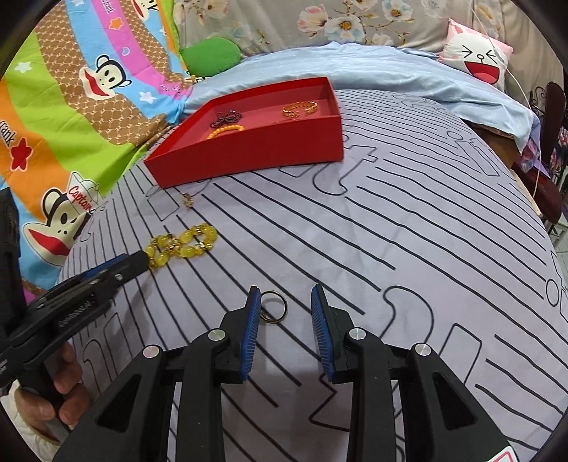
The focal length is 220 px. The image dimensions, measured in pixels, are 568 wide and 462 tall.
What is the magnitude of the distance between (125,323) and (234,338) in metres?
0.143

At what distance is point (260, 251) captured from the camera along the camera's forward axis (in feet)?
0.545

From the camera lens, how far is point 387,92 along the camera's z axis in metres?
0.356

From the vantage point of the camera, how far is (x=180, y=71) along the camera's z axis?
0.659 meters

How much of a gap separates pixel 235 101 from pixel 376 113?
270 millimetres

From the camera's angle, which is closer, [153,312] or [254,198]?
[153,312]

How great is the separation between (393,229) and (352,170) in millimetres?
81

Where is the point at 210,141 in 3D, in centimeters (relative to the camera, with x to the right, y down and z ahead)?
(-7.8, -10.1, 20.3)

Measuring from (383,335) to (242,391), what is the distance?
0.088 metres

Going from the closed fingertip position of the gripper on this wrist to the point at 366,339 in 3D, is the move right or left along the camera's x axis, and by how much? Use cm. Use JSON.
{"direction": "right", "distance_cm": 2.9}

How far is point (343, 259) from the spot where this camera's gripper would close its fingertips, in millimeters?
48

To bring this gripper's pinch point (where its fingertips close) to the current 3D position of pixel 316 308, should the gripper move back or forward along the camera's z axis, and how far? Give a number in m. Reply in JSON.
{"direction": "back", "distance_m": 0.027}

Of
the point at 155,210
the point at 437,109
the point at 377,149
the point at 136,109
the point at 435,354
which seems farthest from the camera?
the point at 136,109

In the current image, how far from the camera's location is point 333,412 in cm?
8.8

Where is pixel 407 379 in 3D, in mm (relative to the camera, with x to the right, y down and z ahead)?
(45, 52, 60)

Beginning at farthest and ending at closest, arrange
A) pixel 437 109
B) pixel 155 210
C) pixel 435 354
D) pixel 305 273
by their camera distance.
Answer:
pixel 437 109 → pixel 155 210 → pixel 305 273 → pixel 435 354

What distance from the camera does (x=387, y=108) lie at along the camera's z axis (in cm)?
29.2

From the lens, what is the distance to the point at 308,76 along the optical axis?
17.42 inches

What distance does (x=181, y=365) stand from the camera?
0.065 m

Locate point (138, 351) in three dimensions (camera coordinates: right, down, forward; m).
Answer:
(-0.116, 0.088, 0.129)

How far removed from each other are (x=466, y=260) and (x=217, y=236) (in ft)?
0.662

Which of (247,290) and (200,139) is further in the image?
(200,139)

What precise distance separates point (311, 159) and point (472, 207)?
167mm

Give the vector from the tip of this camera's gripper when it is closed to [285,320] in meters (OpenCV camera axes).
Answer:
(-0.001, 0.013, 0.000)

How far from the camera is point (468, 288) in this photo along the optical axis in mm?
107

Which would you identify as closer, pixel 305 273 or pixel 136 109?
pixel 305 273

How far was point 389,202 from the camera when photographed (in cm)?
16.7
